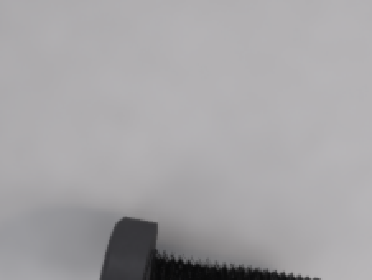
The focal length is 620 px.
(1) Given the spot at pixel (201, 252) and the spot at pixel (259, 20), return the one farther from the camera.
Solution: The spot at pixel (201, 252).
(2) What distance separates the spot at pixel (127, 215) from the camera?
Solution: 19.3 cm.
(3) Camera-to-spot at pixel (326, 264) range?
Solution: 19.1 cm.
(4) Can you tell how far the spot at pixel (73, 226) is from the camera?
Solution: 19.7 cm.
(5) What's the camera depth reading for the spot at pixel (338, 12)?
Solution: 16.1 cm.
